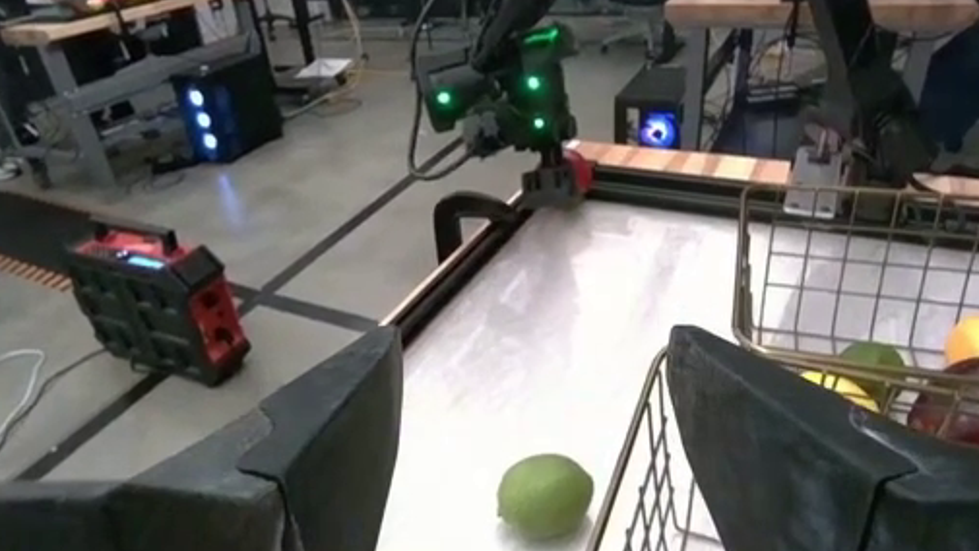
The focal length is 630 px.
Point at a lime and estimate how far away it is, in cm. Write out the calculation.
Pixel: (543, 495)
Endpoints: (545, 454), (545, 544)
Size in pixels = 544 - 454 = 90 px
True size: about 5.4 cm
Depth = focal length * true size / size in pixels = 630 * 5.4 / 90 = 37.8 cm
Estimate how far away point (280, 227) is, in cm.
278.6
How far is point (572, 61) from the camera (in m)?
4.54
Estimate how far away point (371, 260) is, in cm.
245.7
